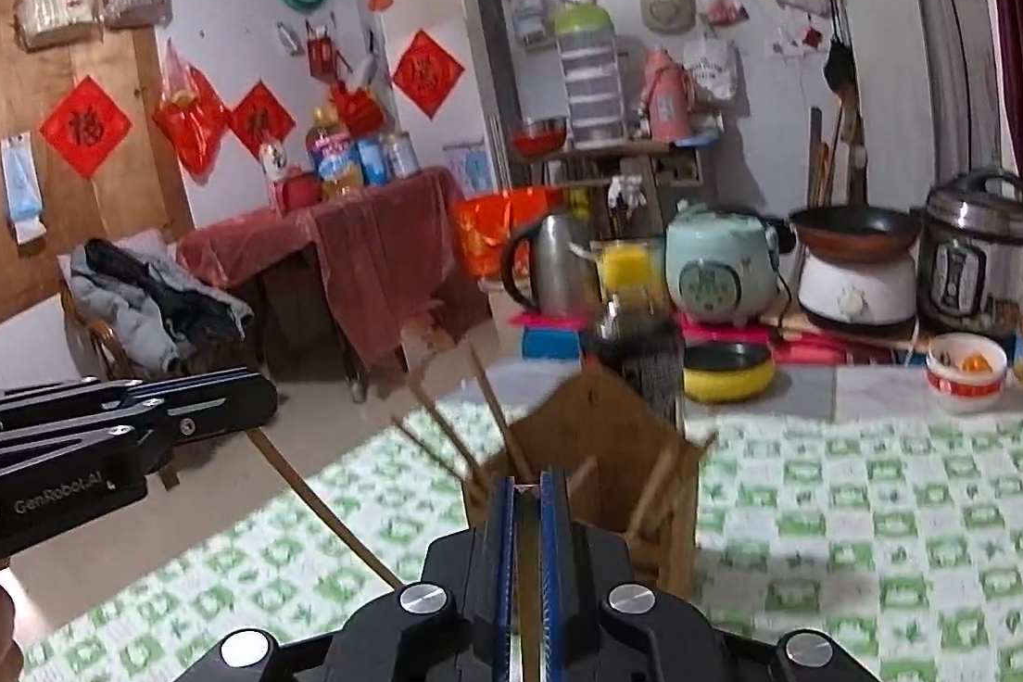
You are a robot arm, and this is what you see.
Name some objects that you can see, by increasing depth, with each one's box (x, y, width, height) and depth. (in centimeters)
1. soy sauce bottle: [581, 244, 102, 183]; 37.4 cm
2. red white bowl: [926, 335, 82, 79]; 56.3 cm
3. yellow round container: [684, 341, 92, 64]; 75.3 cm
4. frying pan: [789, 205, 132, 60]; 79.2 cm
5. stainless steel kettle: [500, 210, 100, 110]; 120.7 cm
6. pink thermos: [641, 47, 52, 96]; 200.4 cm
7. pink cloth: [175, 167, 314, 199]; 203.0 cm

